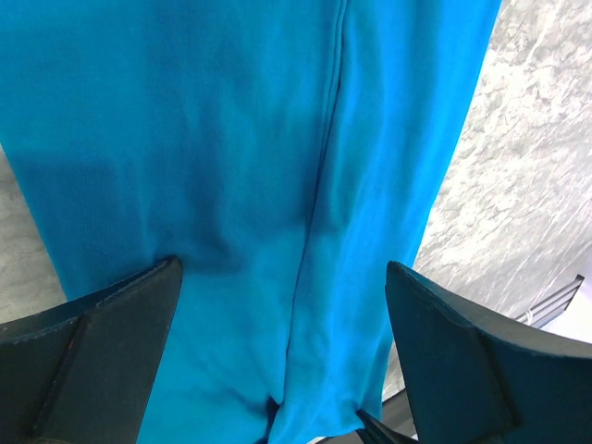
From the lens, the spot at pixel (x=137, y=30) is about 105 mm away.
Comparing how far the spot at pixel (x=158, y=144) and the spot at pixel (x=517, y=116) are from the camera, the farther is the spot at pixel (x=517, y=116).
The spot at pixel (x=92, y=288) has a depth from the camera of 133 mm.
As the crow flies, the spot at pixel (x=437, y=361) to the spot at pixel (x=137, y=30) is 125 mm.
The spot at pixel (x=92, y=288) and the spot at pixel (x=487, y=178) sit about 261 mm from each other.
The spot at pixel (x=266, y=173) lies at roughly 153 mm from the camera.
